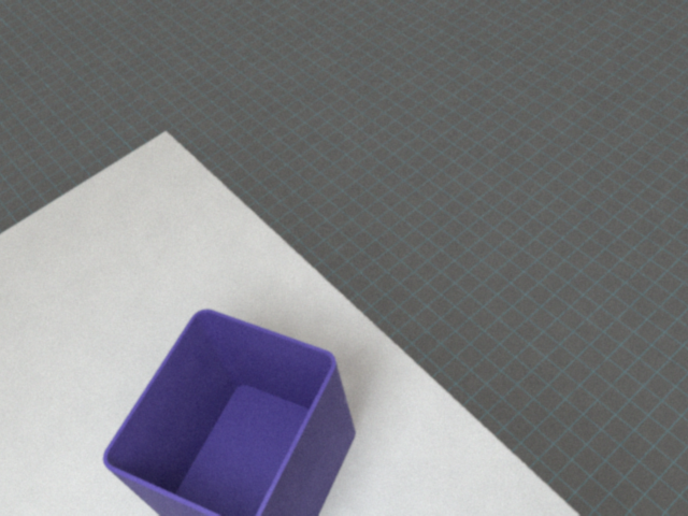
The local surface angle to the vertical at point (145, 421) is 0°.
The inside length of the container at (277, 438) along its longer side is 17 centimetres.
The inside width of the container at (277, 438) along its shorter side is 16 centimetres.
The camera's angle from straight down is 36°.
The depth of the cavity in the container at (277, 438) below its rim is 17 centimetres.
